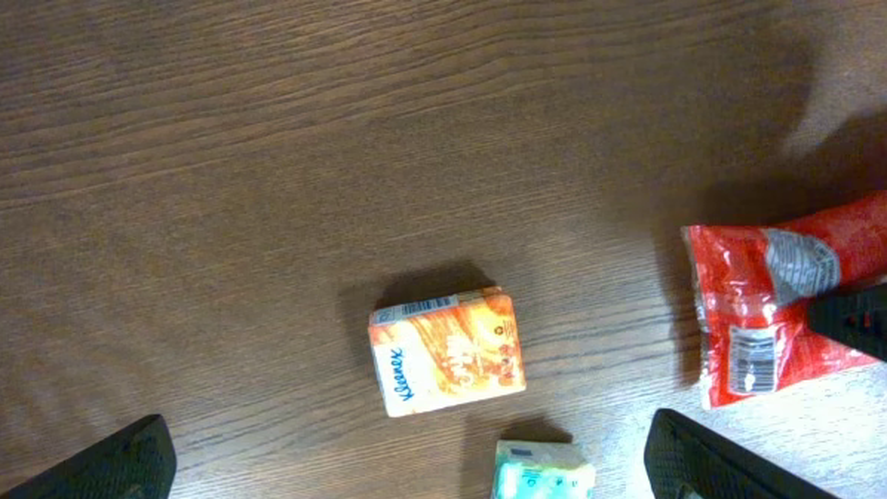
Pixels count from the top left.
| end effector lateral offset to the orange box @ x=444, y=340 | Right: 1.7 centimetres |
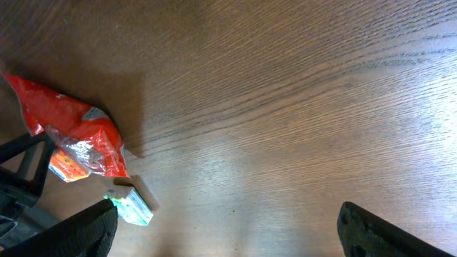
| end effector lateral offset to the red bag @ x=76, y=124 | Left: 16.9 centimetres |
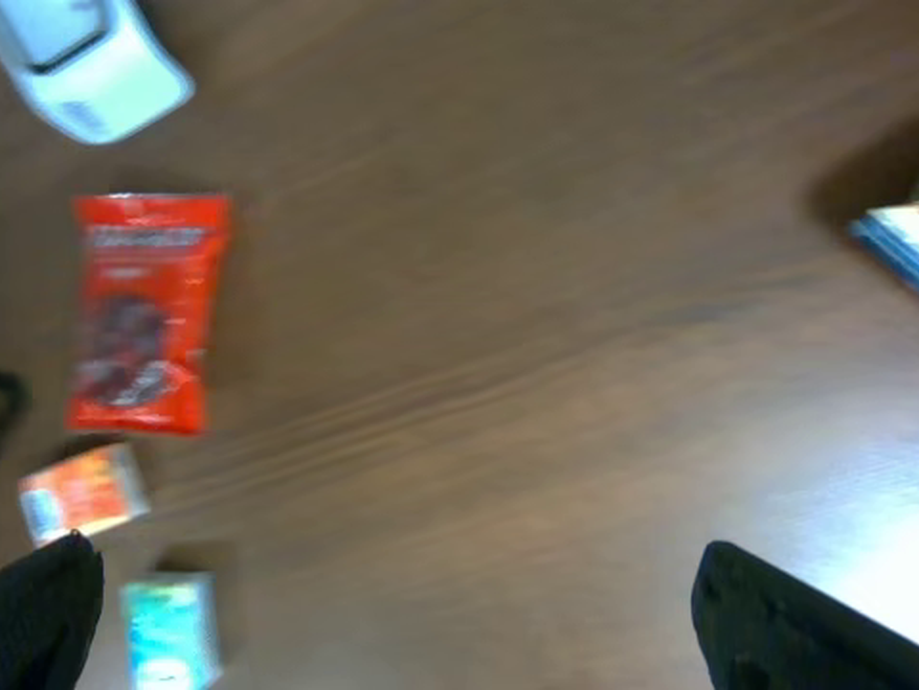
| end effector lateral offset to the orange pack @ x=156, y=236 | Left: 16.5 centimetres |
